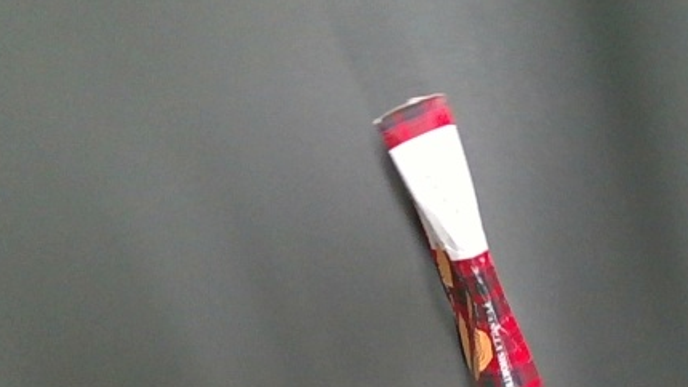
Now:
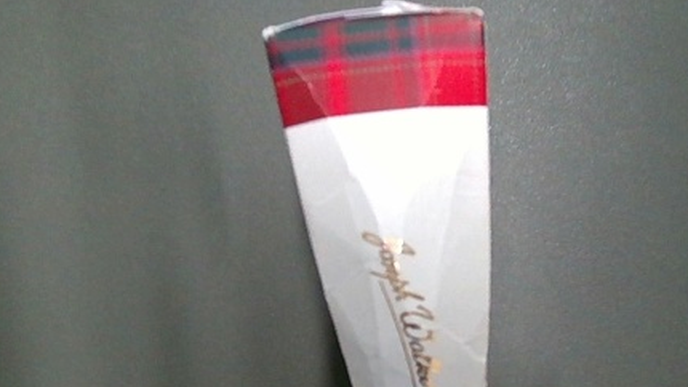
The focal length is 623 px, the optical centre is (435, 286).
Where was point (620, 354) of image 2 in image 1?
[559, 214]
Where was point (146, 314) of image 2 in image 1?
[328, 257]
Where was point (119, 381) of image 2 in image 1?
[324, 293]
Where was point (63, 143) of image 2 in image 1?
[271, 188]
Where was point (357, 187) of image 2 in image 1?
[415, 164]
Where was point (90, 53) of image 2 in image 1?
[273, 143]
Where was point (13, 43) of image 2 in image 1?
[240, 149]
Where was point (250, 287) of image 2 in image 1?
[372, 230]
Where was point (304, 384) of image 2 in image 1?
[410, 270]
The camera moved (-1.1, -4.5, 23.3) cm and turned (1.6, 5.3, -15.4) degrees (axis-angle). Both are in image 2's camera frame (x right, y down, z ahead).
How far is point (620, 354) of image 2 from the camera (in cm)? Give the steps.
Same point in image 1: (559, 214)
Lens distortion: small
Without the rotation = (559, 214) rotated by (-1.6, -5.3, 15.4) degrees = (513, 260)
Disparity in x = 513 - 620 = -107 px
Pixels from centre = 513 - 435 = 78 px
Depth = (focal length * move right - pixels from centre * move ahead) / disparity = (623 * (-1.1) - 78 * 23.3) / (-107) = (-685.3 - 1817.4) / (-107) = -2502.7 / (-107) = 23.4 cm
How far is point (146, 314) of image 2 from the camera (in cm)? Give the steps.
Same point in image 1: (328, 257)
Lens distortion: small
Without the rotation = (328, 257) rotated by (-1.6, -5.3, 15.4) degrees = (278, 238)
Disparity in x = 278 - 146 = 132 px
Pixels from centre = 278 - 435 = -157 px
Depth = (focal length * move right - pixels from centre * move ahead) / disparity = (623 * (-1.1) - (-157) * 23.3) / 132 = (-685.3 - (-3658.1)) / 132 = 2972.8 / 132 = 22.5 cm
